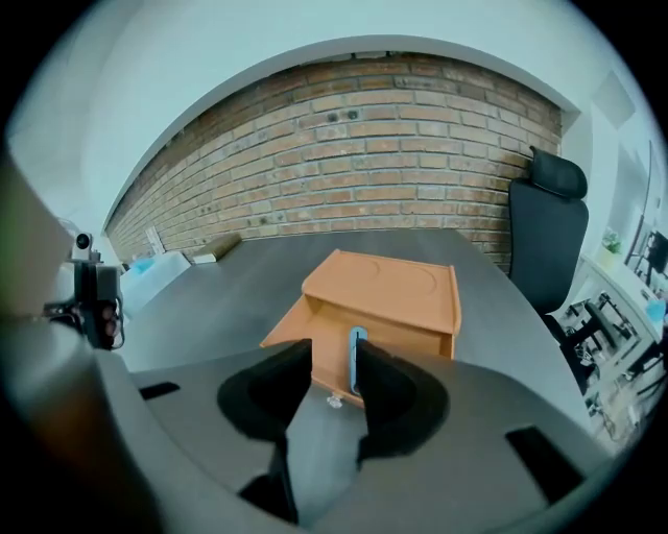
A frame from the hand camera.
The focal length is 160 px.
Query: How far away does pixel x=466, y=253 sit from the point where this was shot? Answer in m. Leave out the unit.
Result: 0.406
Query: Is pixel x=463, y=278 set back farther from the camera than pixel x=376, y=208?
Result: No
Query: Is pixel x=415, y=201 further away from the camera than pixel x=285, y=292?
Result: Yes
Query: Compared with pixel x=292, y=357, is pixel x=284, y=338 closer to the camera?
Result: No
